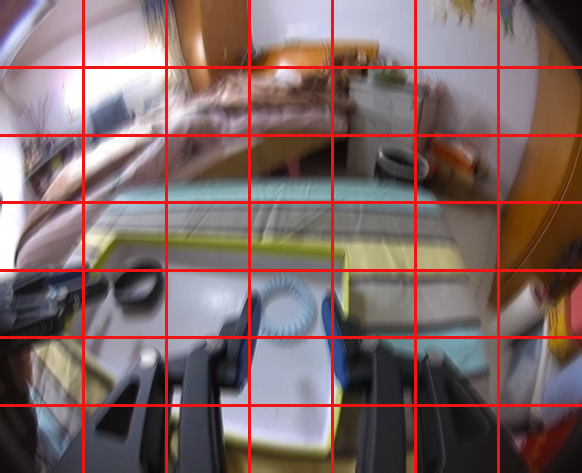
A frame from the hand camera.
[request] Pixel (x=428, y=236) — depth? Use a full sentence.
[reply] Pixel (x=428, y=236) appears at a camera distance of 22.3 centimetres.
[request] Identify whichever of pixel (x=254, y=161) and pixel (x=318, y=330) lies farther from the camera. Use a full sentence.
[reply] Checking pixel (x=254, y=161) against pixel (x=318, y=330), the farther from the camera turns out to be pixel (x=254, y=161).
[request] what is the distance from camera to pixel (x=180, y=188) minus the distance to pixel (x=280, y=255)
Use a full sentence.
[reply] The distance from the camera to pixel (x=180, y=188) minus the distance to pixel (x=280, y=255) comes out to 13.6 centimetres.
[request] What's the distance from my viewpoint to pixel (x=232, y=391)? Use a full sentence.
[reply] The estimated depth of pixel (x=232, y=391) from the camera is 6.5 centimetres.
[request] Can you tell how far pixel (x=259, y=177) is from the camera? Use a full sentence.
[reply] From the viewpoint of this photo, pixel (x=259, y=177) is 100.4 centimetres away.
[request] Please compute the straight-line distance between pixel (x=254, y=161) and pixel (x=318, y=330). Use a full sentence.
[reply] Measured in 3D, the distance from pixel (x=254, y=161) to pixel (x=318, y=330) is 80.9 centimetres.
